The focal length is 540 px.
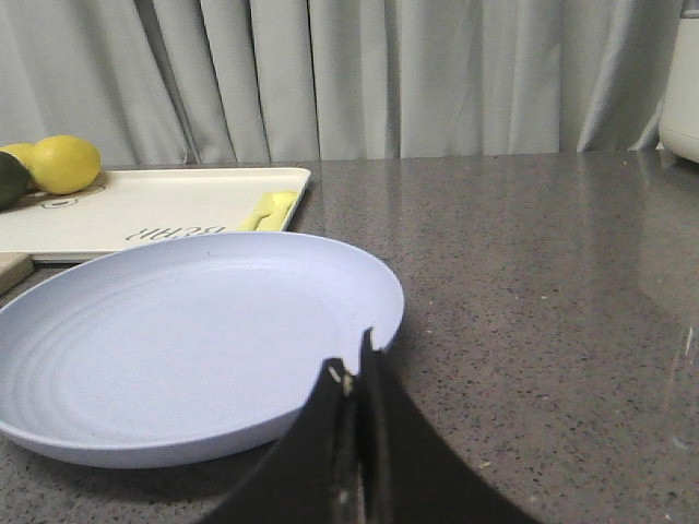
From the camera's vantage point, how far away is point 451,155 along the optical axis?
744 millimetres

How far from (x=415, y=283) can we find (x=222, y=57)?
0.480m

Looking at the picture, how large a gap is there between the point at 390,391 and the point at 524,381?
20.0 centimetres

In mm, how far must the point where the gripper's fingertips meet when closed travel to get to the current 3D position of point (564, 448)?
153

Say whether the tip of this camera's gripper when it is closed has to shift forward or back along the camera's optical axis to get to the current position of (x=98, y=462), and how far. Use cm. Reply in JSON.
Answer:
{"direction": "forward", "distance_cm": 8.7}

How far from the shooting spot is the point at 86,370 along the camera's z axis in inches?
11.71

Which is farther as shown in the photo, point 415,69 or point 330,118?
point 330,118

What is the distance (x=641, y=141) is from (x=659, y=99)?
0.056 meters

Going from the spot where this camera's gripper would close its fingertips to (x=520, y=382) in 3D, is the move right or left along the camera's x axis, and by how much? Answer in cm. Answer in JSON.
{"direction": "right", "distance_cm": 8.4}

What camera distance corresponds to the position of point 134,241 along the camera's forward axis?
48.2cm

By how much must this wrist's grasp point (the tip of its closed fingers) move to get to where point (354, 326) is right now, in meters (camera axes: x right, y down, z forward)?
(0.002, 0.013, 0.197)

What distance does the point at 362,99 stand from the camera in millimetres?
740

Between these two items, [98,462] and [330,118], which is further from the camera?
[330,118]

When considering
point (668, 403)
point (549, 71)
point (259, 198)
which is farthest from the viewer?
point (549, 71)

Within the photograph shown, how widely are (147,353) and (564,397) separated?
0.225 meters

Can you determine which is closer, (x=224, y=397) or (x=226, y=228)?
(x=224, y=397)

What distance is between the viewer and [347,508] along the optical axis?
7.0 centimetres

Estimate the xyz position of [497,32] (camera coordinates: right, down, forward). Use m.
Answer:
(0.190, -0.272, 0.679)

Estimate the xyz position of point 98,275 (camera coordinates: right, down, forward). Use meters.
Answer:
(-0.165, 0.018, 0.362)

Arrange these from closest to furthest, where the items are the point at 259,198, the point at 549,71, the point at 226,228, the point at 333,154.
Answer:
the point at 226,228 < the point at 259,198 < the point at 549,71 < the point at 333,154

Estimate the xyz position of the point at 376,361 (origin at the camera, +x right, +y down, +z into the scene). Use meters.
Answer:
(0.006, 0.023, 0.108)

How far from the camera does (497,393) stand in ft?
0.865

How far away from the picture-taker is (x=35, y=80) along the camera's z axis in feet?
2.420

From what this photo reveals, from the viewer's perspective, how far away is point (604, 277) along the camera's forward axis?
37.5cm

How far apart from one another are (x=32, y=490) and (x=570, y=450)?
0.734 feet

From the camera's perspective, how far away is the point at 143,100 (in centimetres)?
74.1

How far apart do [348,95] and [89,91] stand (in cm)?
35.3
